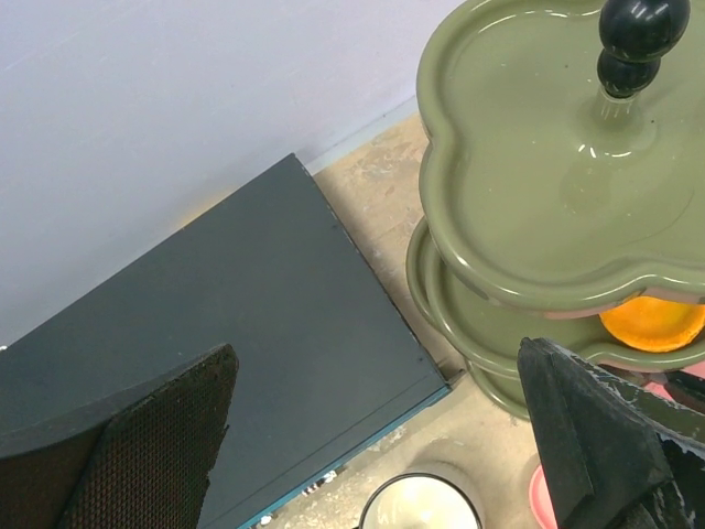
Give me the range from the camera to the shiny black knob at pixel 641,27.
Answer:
Approx. 162 mm.
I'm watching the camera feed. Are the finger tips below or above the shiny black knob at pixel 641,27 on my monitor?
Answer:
Below.
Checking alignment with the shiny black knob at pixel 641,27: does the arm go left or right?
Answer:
Right.
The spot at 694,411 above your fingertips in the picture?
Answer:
No.
